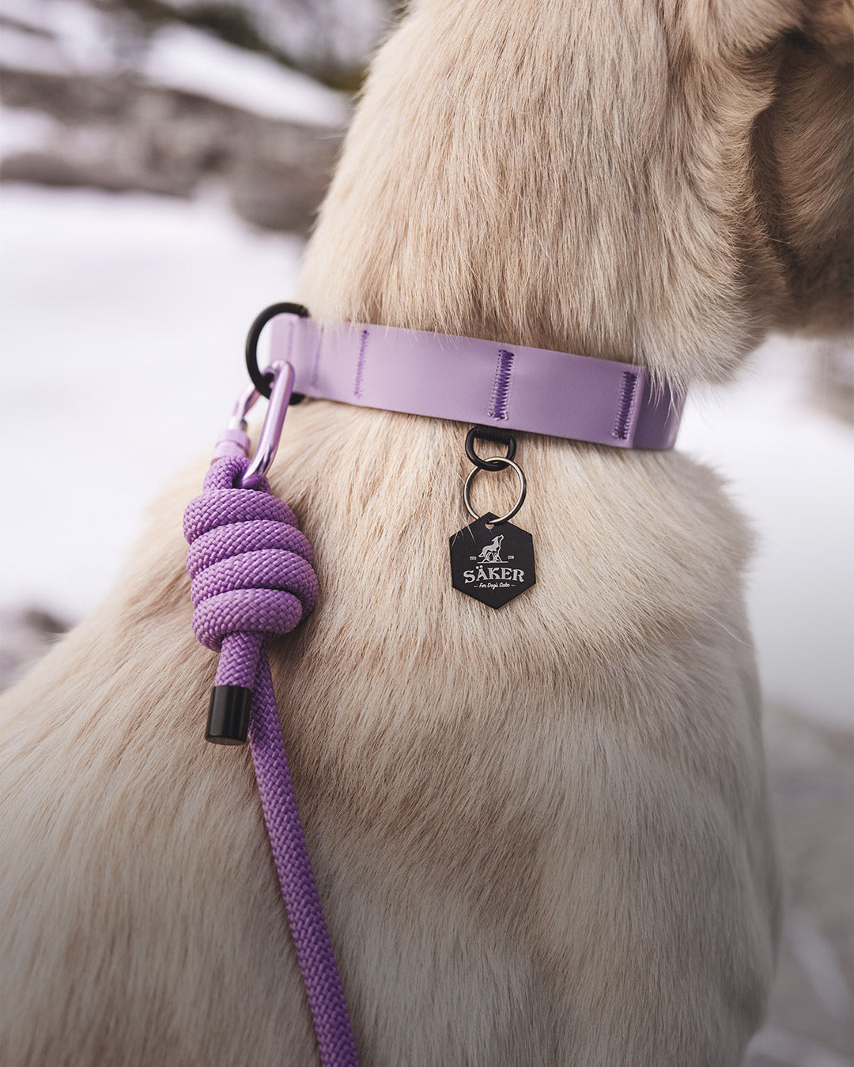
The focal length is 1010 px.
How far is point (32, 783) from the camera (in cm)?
29.5
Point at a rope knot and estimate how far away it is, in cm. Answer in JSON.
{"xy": [246, 561], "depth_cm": 28.9}
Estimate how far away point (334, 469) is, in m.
0.327
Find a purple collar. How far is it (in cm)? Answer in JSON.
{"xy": [479, 382], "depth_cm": 31.9}
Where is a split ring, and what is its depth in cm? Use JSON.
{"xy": [518, 500], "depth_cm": 31.8}
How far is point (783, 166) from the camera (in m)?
0.334
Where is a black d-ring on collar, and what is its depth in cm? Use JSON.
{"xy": [254, 344], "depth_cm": 34.9}
